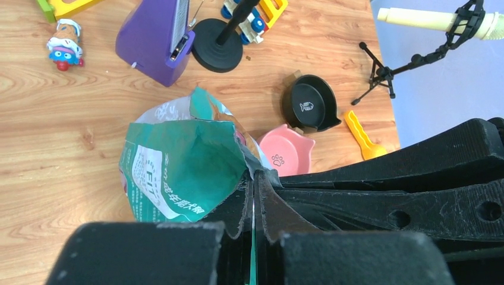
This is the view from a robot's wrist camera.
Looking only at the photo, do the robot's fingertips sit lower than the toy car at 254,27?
Yes
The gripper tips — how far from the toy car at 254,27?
About 436 millimeters
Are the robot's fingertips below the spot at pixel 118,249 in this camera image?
No
